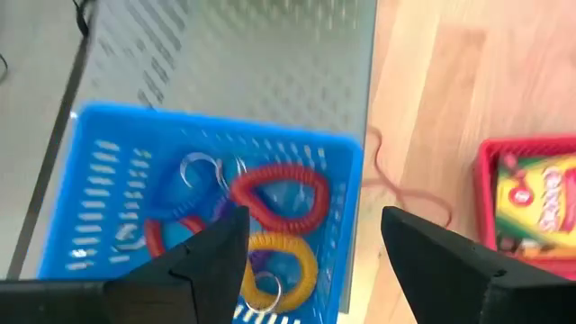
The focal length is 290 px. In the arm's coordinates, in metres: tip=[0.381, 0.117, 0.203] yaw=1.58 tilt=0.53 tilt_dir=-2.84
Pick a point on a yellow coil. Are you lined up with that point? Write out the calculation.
Yellow coil: pixel (279, 242)
Going straight down, the gripper lands at: (326, 213)
Offset right in the image ≈ -0.028 m
Offset up in the image ≈ -0.017 m
Image right, in the arm's axes = (cos(yaw), sin(yaw)) = (cos(1.58), sin(1.58)) = (-0.009, 1.000)
Image up, in the arm's axes = (-sin(yaw), cos(yaw)) = (-1.000, -0.009)
Move = offset right * image right + offset up * image up = -0.028 * (-0.009, 1.000) + (-0.017) * (-1.000, -0.009) = (0.017, -0.028) m
Target = tip + move = (0.381, 0.117) + (0.017, -0.028) = (0.398, 0.089) m
Length of the move = sqrt(0.017^2 + (-0.028)^2) = 0.033 m
Lined up (within 0.02 m)? 0.033 >= 0.02, so no
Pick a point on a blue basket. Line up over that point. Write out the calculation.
Blue basket: pixel (130, 140)
Going straight down, the gripper lands at: (326, 213)
Offset right in the image ≈ -0.114 m
Offset up in the image ≈ 0.043 m
Image right, in the arm's axes = (cos(yaw), sin(yaw)) = (cos(1.58), sin(1.58)) = (-0.009, 1.000)
Image up, in the arm's axes = (-sin(yaw), cos(yaw)) = (-1.000, -0.009)
Move = offset right * image right + offset up * image up = -0.114 * (-0.009, 1.000) + 0.043 * (-1.000, -0.009) = (-0.042, -0.114) m
Target = tip + move = (0.381, 0.117) + (-0.042, -0.114) = (0.339, 0.003) m
Length of the move = sqrt((-0.042)^2 + (-0.114)^2) = 0.121 m
Already lined up (within 0.02 m)? 0.121 >= 0.02, so no
